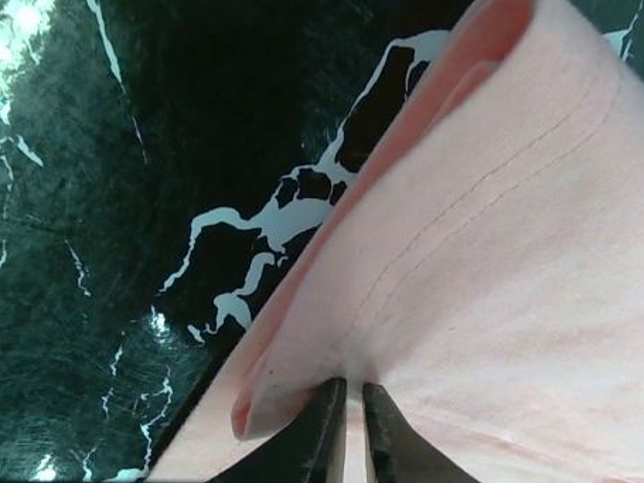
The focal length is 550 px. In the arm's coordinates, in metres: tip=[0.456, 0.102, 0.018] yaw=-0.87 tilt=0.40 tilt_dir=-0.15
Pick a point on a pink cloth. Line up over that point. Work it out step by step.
Pink cloth: pixel (569, 295)
Where the gripper would land: (351, 394)
Offset right in the picture: about 0.060 m
Offset up in the picture: about 0.024 m
Picture right, in the arm's axes = (cos(yaw), sin(yaw)) = (cos(-0.87), sin(-0.87)) = (0.645, -0.764)
Picture up, in the arm's axes = (-sin(yaw), cos(yaw)) = (0.764, 0.645)
Move = offset right * picture right + offset up * picture up = 0.060 * (0.645, -0.764) + 0.024 * (0.764, 0.645) = (0.057, -0.030) m
Target = tip + move = (0.456, 0.102) + (0.057, -0.030) = (0.513, 0.072) m
Distance to move = sqrt(0.057^2 + (-0.030)^2) = 0.064 m
Lined up before moving (within 0.02 m)? 0.064 >= 0.02, so no
